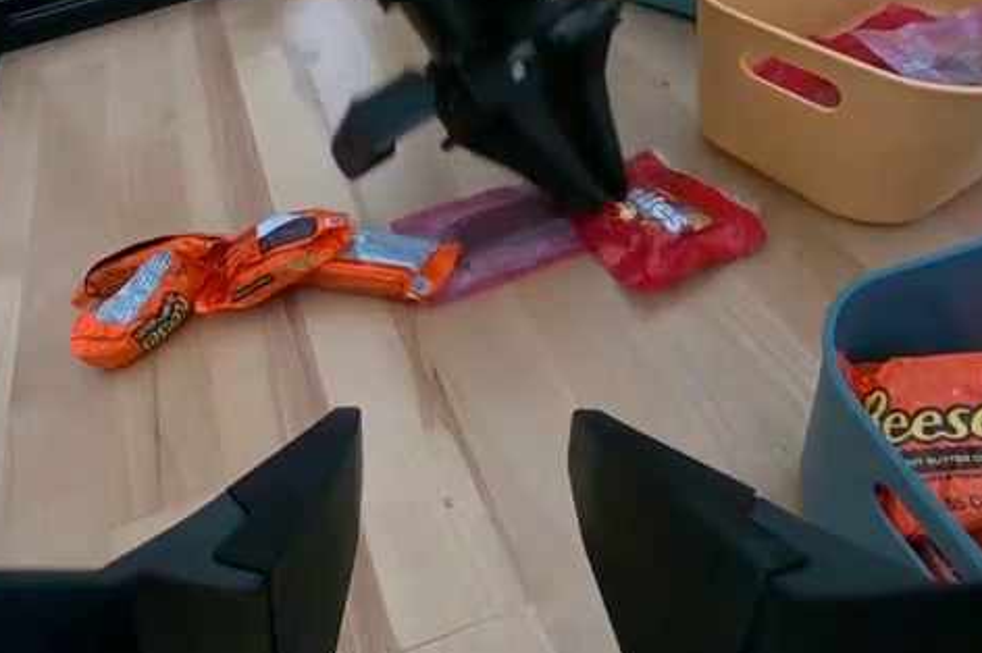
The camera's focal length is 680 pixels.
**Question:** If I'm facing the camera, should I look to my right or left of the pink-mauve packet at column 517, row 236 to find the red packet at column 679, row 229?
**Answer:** Left.

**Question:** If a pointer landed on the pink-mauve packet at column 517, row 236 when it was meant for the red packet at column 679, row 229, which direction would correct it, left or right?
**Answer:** Right.

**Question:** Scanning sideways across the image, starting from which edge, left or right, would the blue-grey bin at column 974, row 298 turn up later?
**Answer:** Left.

